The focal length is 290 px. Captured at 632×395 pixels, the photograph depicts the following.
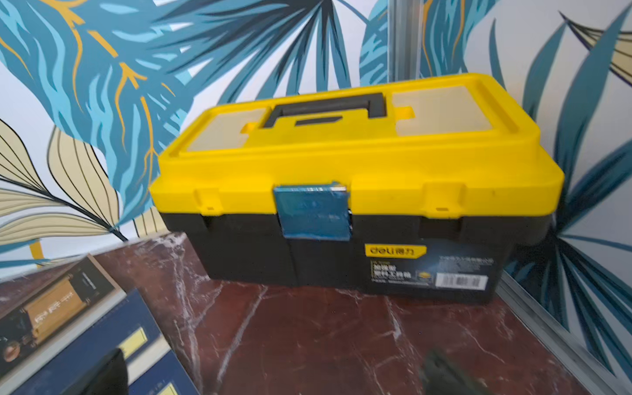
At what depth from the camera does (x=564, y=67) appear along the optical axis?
282mm

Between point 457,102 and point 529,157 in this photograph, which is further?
point 457,102

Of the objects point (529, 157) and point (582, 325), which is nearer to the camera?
point (529, 157)

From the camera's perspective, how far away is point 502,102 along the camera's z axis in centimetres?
27.5

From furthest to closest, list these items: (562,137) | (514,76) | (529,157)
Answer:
(514,76)
(562,137)
(529,157)

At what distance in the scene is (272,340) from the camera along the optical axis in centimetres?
32.3

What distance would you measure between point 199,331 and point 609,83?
431 millimetres

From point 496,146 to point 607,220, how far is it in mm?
138

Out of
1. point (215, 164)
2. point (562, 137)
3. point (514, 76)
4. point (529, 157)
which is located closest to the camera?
point (529, 157)

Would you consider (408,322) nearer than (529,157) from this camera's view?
No

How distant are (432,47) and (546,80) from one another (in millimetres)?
173

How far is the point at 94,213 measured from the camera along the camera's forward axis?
1.528 ft

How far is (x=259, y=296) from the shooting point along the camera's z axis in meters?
0.367

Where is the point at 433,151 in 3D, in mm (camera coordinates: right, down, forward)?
(88, -33, 242)

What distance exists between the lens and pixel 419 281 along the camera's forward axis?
324 mm

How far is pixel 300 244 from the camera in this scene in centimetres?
31.1

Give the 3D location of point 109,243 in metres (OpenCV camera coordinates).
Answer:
(-0.387, 0.080, 0.500)

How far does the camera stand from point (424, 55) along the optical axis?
458 millimetres

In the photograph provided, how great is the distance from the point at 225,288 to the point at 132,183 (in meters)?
0.248

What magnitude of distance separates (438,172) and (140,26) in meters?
0.402

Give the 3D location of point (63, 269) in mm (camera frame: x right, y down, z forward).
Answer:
(-431, 115, 443)

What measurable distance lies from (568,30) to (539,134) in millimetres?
105

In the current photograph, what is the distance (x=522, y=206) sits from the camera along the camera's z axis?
9.42 inches
